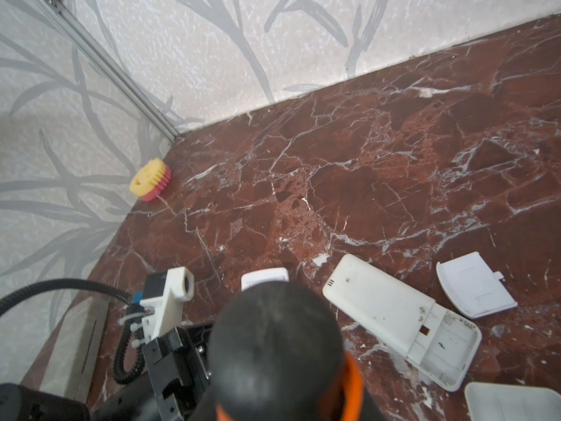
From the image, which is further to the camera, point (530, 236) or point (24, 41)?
point (24, 41)

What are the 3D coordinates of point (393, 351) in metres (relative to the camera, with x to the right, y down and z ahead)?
(0.102, 0.119, 0.212)

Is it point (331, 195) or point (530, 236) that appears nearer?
point (530, 236)

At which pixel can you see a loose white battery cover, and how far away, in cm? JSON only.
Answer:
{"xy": [473, 288], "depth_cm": 20.7}

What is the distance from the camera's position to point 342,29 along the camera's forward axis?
45.5 centimetres

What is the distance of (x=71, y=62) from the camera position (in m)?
0.598

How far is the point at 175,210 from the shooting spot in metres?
0.519

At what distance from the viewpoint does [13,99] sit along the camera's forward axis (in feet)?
1.685

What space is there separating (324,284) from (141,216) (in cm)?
49.4

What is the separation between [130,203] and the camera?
2.304ft

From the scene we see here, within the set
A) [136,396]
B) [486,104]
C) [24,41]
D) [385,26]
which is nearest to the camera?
[136,396]

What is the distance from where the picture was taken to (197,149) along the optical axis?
635 millimetres

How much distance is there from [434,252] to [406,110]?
0.735ft

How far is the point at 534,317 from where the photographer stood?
0.182m

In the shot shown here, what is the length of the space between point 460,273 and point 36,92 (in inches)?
33.31

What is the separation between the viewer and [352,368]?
0.220 feet

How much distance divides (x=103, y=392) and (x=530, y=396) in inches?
18.77

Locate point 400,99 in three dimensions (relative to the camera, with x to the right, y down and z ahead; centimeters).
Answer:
(19.5, -16.9, 38.2)
